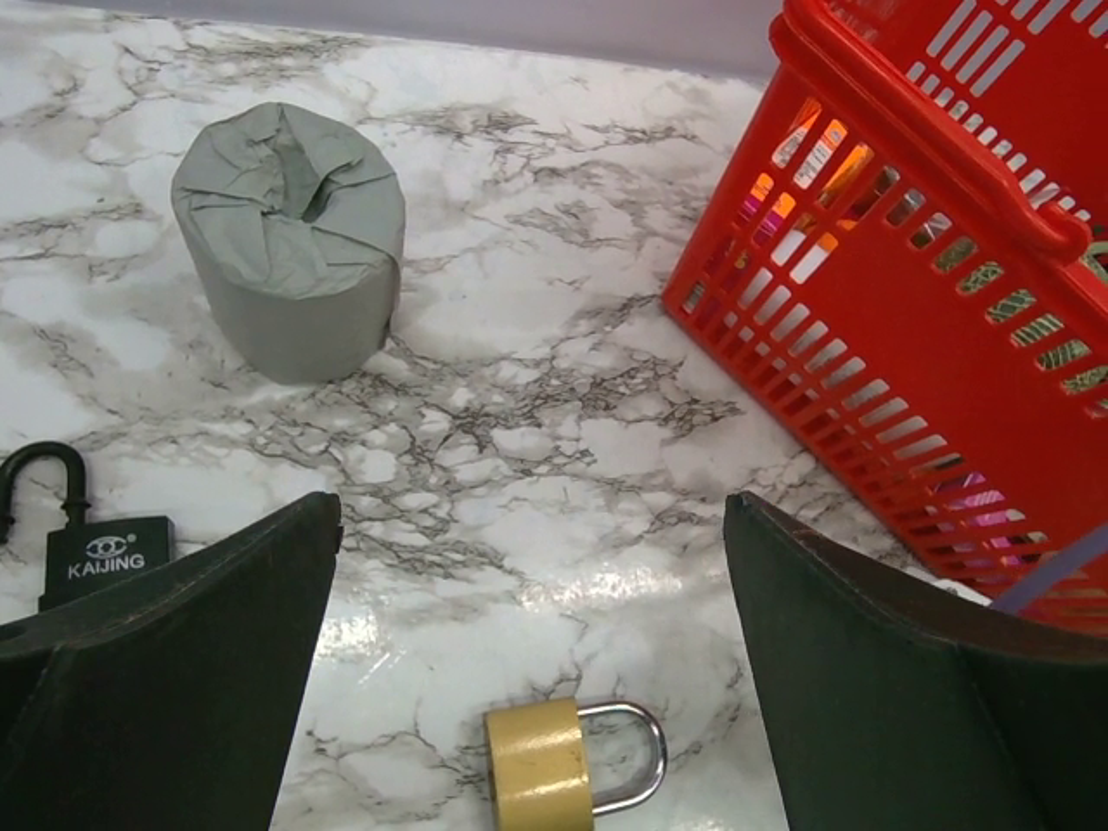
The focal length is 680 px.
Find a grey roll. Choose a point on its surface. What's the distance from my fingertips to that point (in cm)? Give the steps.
Where the fingertips would meet: pixel (529, 509), depth ≈ 14.9 cm
Grey roll: pixel (291, 234), depth ≈ 31.0 cm
Forward = object depth − fingertip depth = 31.0 − 14.9 = 16.1 cm
Right of the fingertips ≈ -11.6 cm
Down from the fingertips ≈ -10.6 cm
Straight-line distance = √(forward² + right² + down²) = √(16.1² + (-11.6)² + (-10.6)²) = 22.5 cm
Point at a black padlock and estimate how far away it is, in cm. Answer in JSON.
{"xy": [96, 551], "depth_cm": 32.2}
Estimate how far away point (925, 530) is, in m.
0.450
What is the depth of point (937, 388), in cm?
35.6
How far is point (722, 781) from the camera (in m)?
0.388
